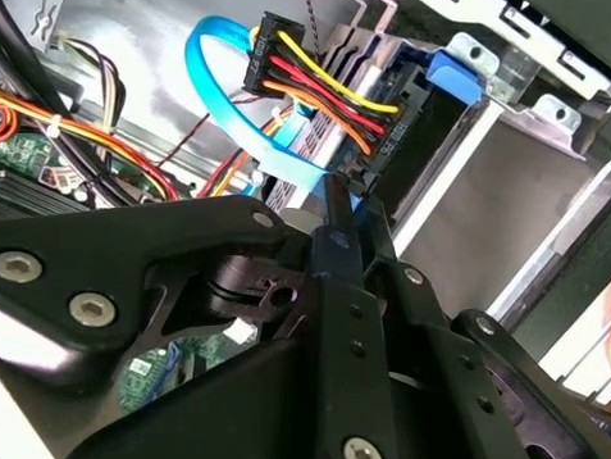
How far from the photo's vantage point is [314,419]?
67 mm

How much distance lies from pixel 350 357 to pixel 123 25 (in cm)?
26.6

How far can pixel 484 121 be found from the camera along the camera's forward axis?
164 millimetres

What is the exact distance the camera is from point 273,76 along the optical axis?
15.6 cm

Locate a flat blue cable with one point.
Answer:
[279, 153]

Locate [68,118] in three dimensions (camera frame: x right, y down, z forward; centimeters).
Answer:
(-9.7, -4.5, 20.8)

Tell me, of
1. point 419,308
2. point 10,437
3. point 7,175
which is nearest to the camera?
point 10,437

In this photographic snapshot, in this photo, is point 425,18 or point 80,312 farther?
point 425,18

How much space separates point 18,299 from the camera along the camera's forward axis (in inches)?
2.60

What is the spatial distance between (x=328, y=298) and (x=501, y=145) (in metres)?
0.199

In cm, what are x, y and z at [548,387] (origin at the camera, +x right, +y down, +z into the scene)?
(5.0, 3.3, 10.3)

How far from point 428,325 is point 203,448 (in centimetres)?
5.5

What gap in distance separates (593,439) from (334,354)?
5.3cm

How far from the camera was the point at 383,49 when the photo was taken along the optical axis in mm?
173

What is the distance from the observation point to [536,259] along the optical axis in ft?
0.562

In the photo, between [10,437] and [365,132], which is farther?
[365,132]

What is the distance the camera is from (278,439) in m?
0.070

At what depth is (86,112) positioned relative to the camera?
11.61 inches
